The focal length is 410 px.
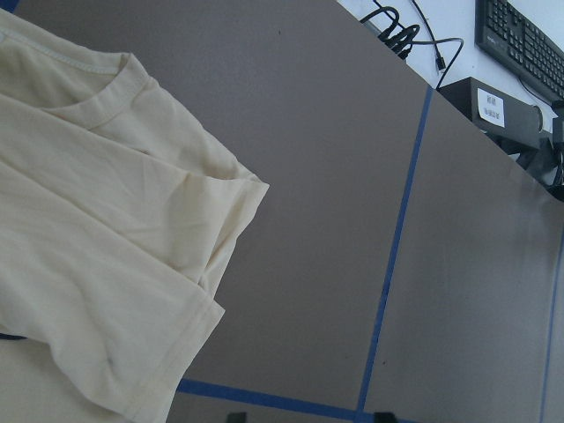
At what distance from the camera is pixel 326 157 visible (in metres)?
0.375

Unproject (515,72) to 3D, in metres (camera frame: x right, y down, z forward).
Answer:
(0.410, -0.248, 0.718)

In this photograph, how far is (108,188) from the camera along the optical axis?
26.7cm

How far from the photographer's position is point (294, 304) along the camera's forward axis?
35.5 centimetres

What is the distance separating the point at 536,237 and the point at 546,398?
0.250 meters

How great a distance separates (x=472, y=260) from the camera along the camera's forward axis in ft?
1.655

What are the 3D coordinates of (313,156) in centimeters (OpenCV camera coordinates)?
(2.8, -5.1, 36.6)

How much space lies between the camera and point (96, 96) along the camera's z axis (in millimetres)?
263

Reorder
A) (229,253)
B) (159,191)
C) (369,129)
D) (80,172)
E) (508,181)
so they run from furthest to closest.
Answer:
(508,181) → (369,129) → (229,253) → (159,191) → (80,172)

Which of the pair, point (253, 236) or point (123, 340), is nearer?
point (123, 340)

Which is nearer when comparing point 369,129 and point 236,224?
point 236,224

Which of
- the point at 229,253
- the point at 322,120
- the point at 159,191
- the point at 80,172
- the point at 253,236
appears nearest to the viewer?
the point at 80,172

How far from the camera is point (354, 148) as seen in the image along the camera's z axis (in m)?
0.395

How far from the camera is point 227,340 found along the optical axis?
319 mm

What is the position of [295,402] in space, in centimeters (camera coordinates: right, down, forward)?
(1.2, 16.4, 35.6)

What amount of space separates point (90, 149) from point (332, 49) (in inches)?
9.20

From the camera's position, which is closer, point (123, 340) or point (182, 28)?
point (123, 340)

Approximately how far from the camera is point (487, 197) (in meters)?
0.523

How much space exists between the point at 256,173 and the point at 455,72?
0.437 m

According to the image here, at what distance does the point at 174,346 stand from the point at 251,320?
0.065m

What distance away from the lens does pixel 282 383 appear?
34.8 centimetres

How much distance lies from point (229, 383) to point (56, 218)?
0.578 ft

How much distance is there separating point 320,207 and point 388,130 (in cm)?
12.0
